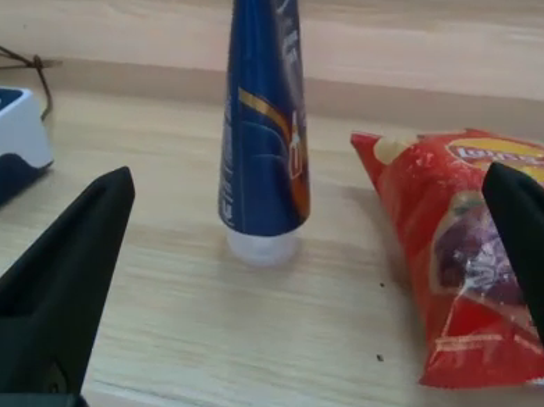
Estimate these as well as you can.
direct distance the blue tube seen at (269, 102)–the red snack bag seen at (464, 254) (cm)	11.6
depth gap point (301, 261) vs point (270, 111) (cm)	8.1
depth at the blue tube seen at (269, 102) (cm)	21.0
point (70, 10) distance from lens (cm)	63.0
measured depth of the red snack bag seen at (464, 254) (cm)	21.1
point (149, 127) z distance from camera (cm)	46.2
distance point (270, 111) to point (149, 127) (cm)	28.0
